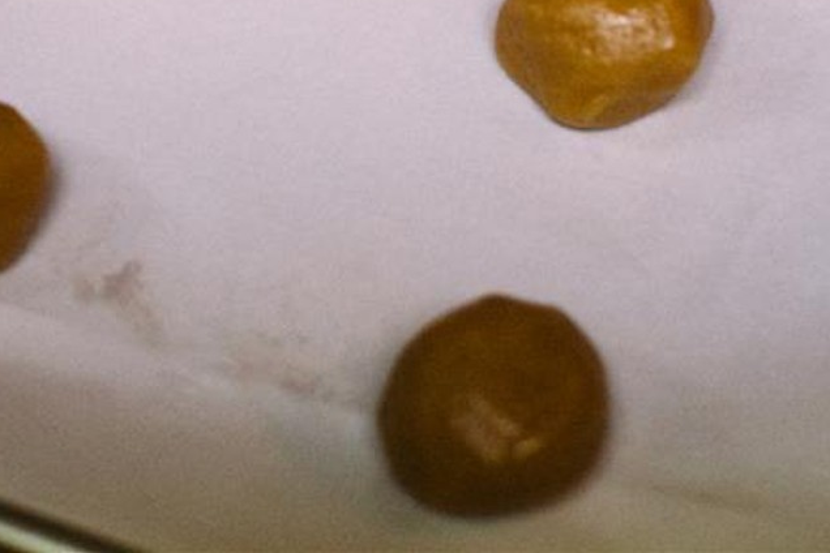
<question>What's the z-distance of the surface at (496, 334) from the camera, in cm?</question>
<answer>The camera is 73.2 centimetres from the surface at (496, 334).</answer>
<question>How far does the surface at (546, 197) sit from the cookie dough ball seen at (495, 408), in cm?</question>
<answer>6.7 centimetres</answer>
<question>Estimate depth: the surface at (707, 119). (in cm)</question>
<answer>About 78.0 centimetres.</answer>
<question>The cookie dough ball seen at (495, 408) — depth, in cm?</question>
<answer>Close to 71.9 centimetres.</answer>
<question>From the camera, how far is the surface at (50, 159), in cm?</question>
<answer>Close to 77.0 centimetres.</answer>
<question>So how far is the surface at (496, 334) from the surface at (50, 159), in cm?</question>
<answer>Approximately 11.2 centimetres.</answer>
